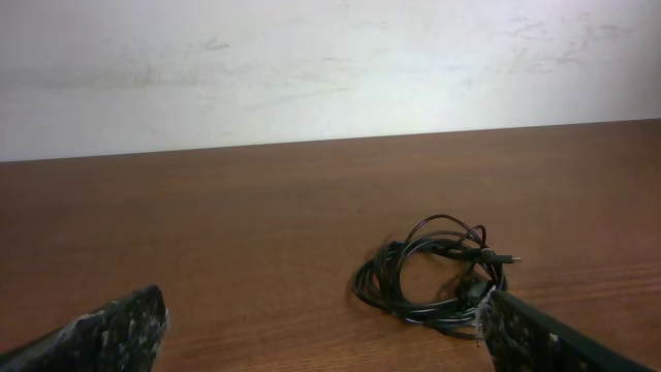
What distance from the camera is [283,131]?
0.62 metres

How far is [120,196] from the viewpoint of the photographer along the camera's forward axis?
0.46 m

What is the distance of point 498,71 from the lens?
0.64m

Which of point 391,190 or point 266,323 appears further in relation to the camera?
point 391,190

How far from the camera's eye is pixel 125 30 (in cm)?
49.9

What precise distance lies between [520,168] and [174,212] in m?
0.52

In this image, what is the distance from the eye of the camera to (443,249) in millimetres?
361

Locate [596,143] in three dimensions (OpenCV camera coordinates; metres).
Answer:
(0.507, -0.084, 0.636)

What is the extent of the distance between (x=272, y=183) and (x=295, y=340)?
263mm

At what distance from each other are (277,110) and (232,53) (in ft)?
0.38

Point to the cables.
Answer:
(434, 277)

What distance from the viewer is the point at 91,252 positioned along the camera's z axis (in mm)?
363

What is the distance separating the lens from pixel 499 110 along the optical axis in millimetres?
679

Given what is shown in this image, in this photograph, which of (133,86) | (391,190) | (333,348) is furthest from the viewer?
(133,86)

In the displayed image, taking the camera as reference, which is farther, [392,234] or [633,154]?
[633,154]

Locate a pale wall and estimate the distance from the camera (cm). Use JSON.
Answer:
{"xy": [331, 62], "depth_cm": 57.5}

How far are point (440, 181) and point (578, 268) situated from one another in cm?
20.6

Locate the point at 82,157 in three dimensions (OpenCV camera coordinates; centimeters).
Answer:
(-42.6, -5.0, 56.7)

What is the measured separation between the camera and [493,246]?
377 millimetres
